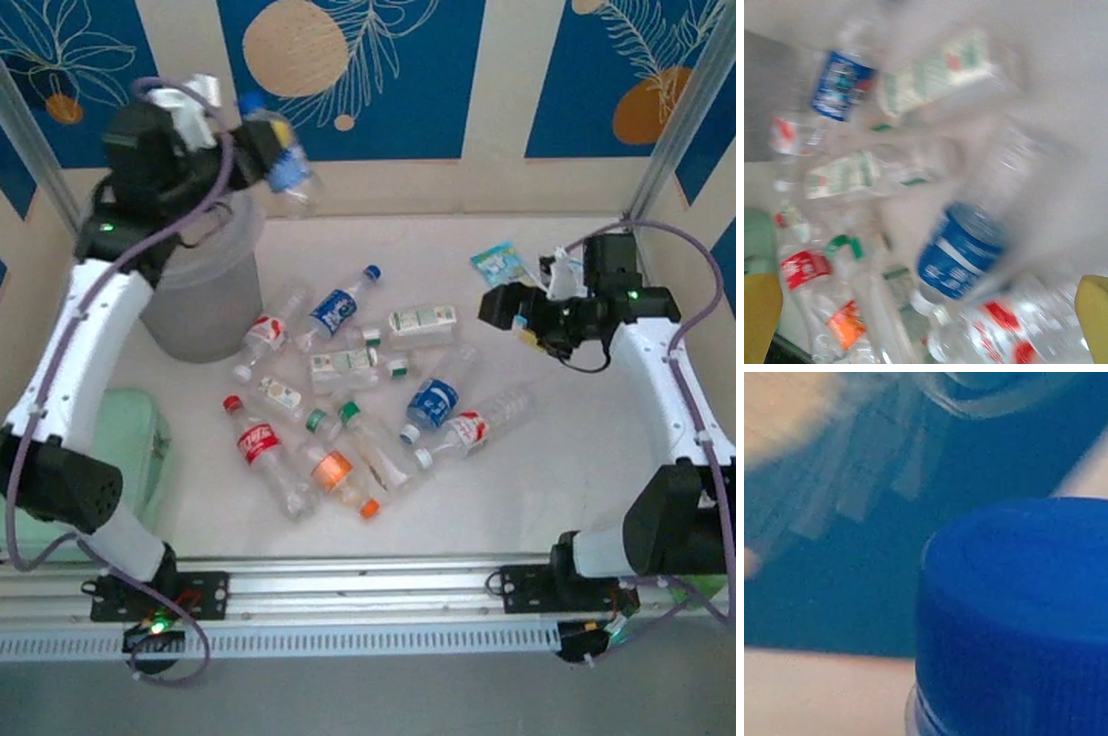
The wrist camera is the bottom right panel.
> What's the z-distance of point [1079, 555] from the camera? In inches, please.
2.8 in
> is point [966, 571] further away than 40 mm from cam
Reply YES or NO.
YES
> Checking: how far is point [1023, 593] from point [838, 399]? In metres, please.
0.361 m
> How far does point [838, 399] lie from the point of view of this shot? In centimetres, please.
40.9 cm
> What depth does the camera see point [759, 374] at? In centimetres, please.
38.3 cm
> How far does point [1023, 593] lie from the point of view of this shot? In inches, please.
2.6 in
